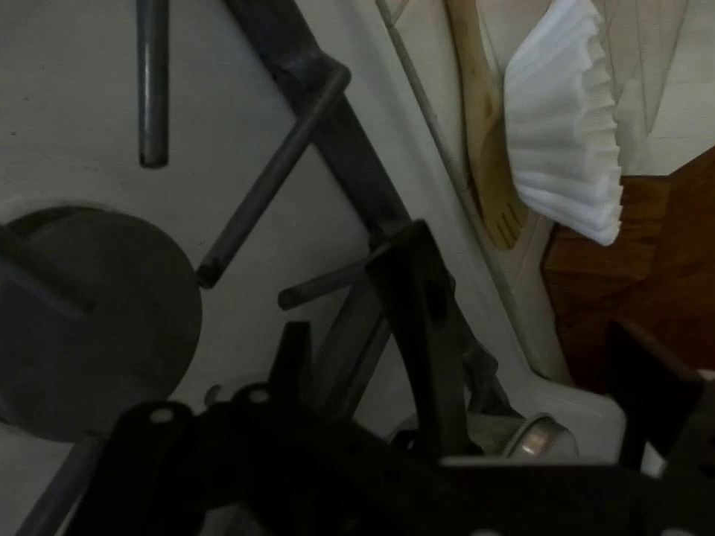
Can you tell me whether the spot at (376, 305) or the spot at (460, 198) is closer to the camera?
the spot at (376, 305)
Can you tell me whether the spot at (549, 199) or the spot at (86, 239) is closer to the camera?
the spot at (86, 239)
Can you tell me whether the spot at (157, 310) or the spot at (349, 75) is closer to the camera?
the spot at (157, 310)
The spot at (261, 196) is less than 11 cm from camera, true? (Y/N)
N
